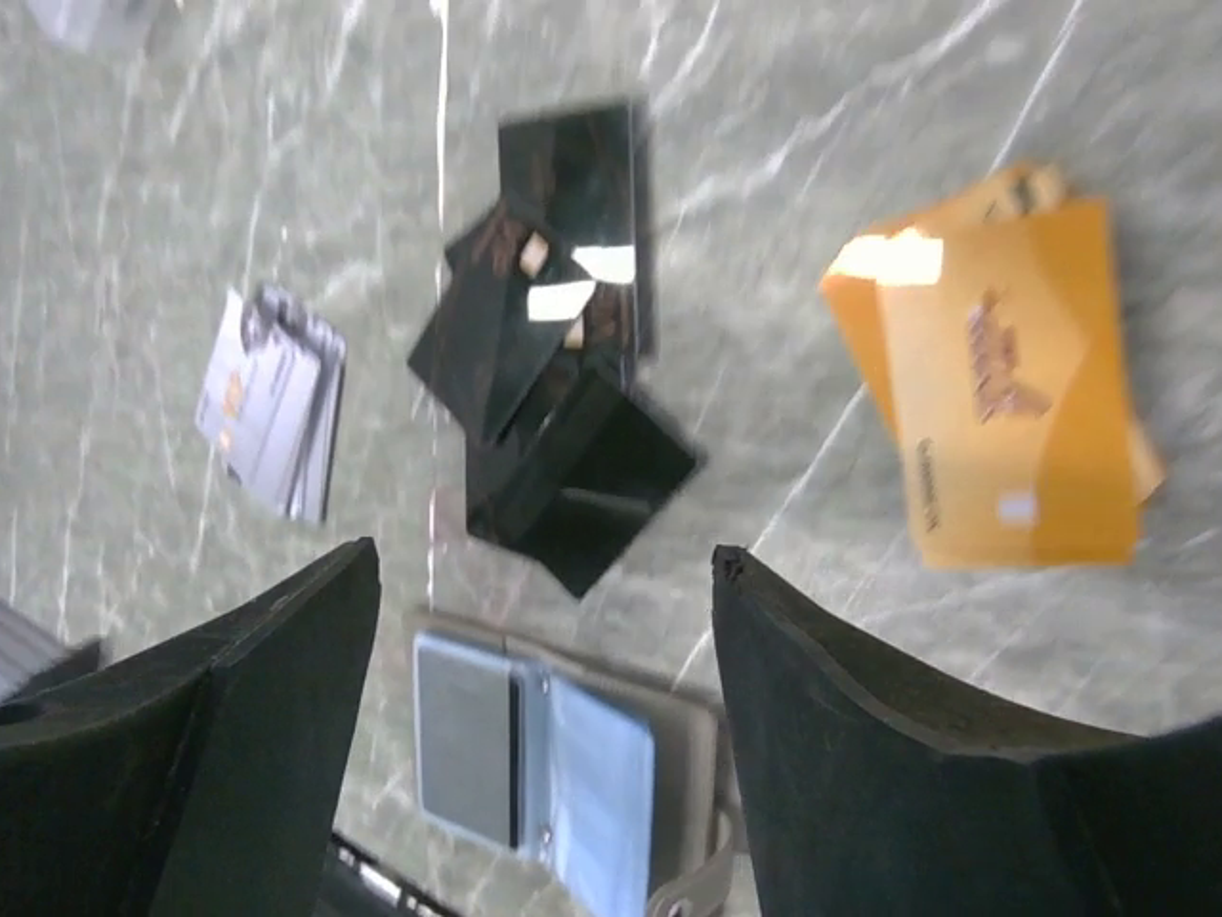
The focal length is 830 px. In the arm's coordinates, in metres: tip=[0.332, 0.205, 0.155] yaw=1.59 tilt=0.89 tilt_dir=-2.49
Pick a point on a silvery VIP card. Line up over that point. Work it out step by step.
Silvery VIP card: pixel (272, 390)
Where the gripper would land: (822, 444)
Error right in the image ≈ -0.263 m
Error up in the image ≈ 0.002 m
Image right, in the arm's axes = (cos(yaw), sin(yaw)) = (cos(1.59), sin(1.59)) = (-0.019, 1.000)
Image up, in the arm's axes = (-sin(yaw), cos(yaw)) = (-1.000, -0.019)
Move = error right · image right + error up · image up = -0.263 · (-0.019, 1.000) + 0.002 · (-1.000, -0.019) = (0.003, -0.263) m
Goal = tip + move = (0.332, 0.205) + (0.003, -0.263) = (0.335, -0.058) m
Distance to move = √(0.003² + (-0.263)²) = 0.263 m
Lined up before moving (within 0.02 m)? 0.263 ≥ 0.02, so no
